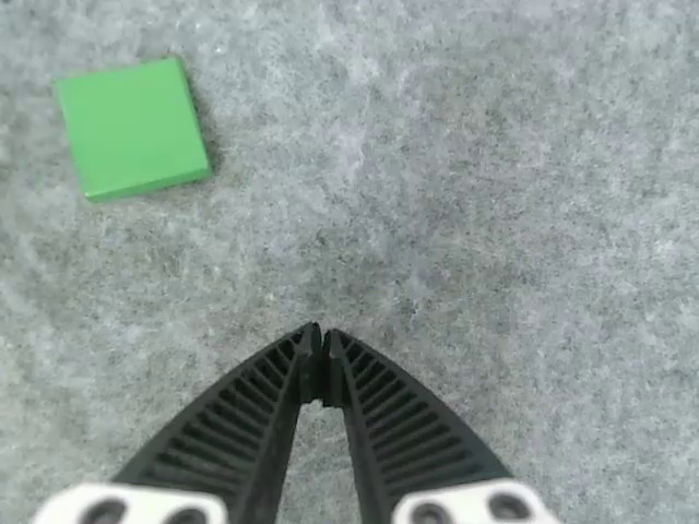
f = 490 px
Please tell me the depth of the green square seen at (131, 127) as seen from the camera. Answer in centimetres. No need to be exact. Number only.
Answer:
14
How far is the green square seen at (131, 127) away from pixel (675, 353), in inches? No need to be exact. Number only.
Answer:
7
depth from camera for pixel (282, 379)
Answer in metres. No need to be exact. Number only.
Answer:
0.11
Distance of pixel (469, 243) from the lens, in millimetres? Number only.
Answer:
156
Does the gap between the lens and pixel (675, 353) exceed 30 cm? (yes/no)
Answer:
no
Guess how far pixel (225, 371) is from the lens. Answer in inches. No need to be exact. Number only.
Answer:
6
